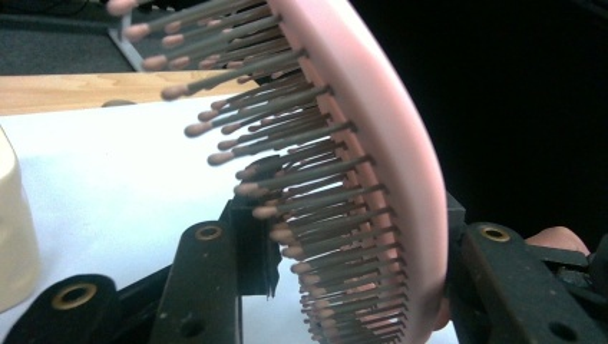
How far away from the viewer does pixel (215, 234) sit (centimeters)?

The camera is 7.2 centimeters from pixel (215, 234).

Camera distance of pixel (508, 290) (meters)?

Somewhere near 0.055 meters.

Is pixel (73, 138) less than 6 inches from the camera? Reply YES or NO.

NO

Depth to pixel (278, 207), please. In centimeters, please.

That's 7.8 centimeters.

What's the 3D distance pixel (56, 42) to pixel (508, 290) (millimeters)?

roughly 1823 millimeters

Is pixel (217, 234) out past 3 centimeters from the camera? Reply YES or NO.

YES

